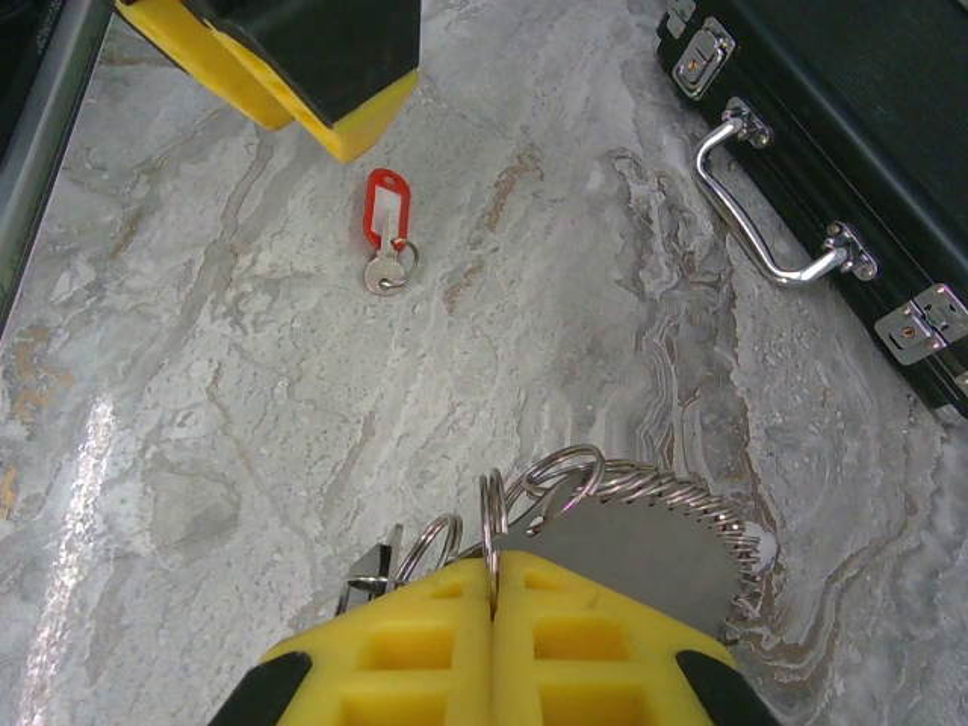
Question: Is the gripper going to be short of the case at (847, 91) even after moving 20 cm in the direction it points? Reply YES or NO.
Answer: YES

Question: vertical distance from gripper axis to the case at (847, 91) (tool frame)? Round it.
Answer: up by 7 cm

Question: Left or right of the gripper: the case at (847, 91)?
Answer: right

